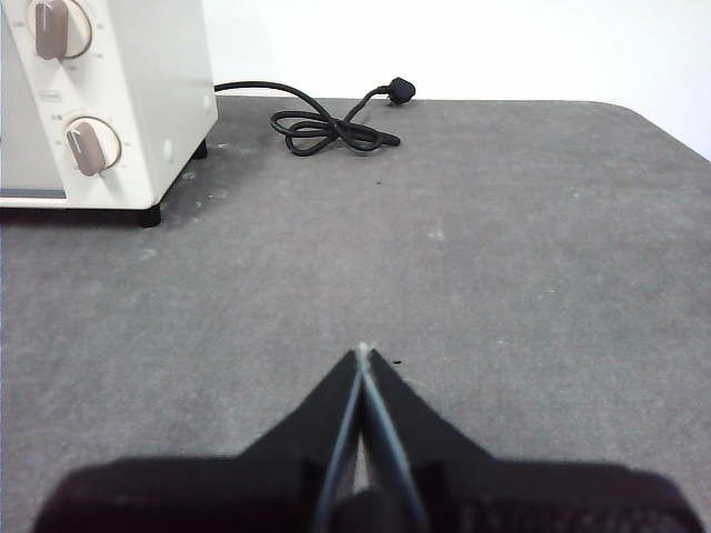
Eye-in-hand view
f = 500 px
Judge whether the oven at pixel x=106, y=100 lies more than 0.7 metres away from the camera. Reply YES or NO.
NO
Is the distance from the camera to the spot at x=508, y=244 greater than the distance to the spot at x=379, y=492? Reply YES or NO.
YES
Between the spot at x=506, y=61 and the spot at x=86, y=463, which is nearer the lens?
The spot at x=86, y=463, by the look of it.
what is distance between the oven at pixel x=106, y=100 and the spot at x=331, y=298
The distance is about 0.196 metres.
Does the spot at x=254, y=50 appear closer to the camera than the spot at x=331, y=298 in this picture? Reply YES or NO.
NO
